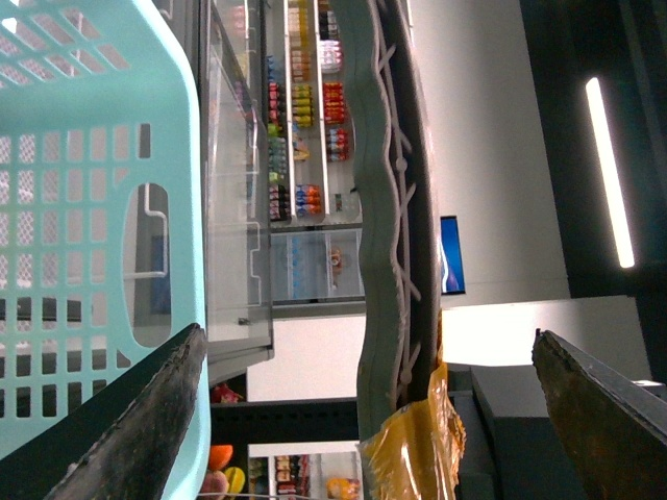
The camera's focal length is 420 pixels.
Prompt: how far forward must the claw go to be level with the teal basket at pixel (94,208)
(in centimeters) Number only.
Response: 18.2

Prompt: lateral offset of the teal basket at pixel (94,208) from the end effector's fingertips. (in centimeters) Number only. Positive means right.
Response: -17.1

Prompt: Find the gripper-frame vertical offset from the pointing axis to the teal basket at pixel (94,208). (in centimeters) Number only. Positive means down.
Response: 4.4

